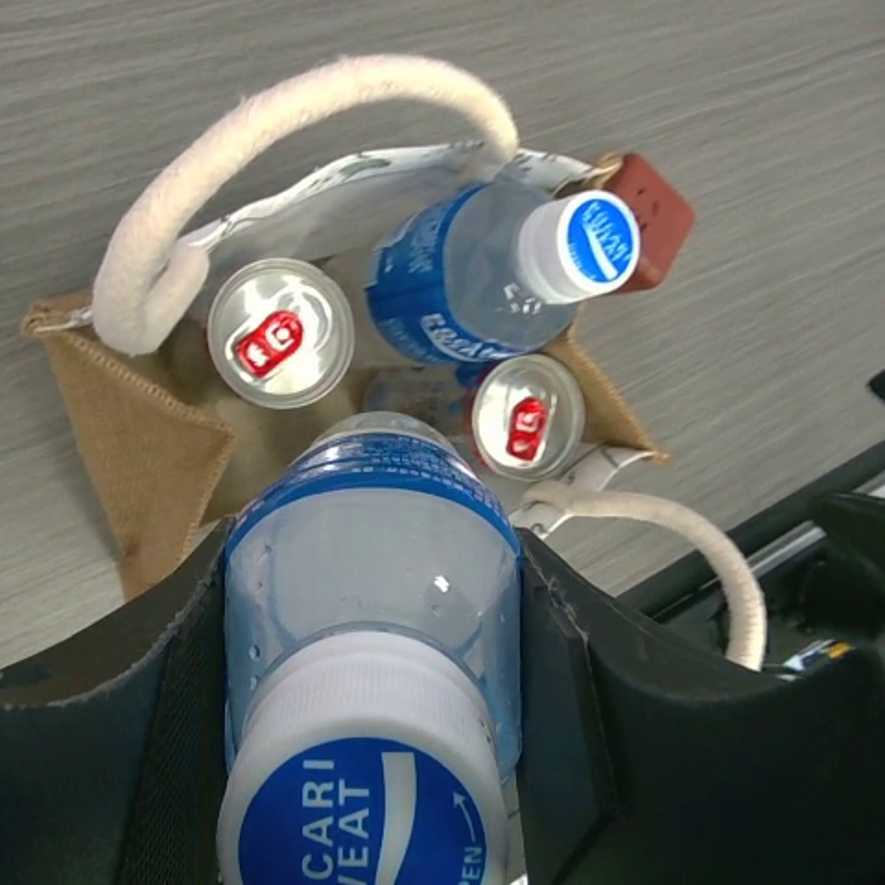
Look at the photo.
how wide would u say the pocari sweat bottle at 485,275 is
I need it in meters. 0.058 meters.
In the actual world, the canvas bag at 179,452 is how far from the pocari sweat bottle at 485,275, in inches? 4.7 inches.
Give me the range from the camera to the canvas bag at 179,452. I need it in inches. 9.8 inches.
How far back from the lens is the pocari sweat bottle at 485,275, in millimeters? 234 millimeters.
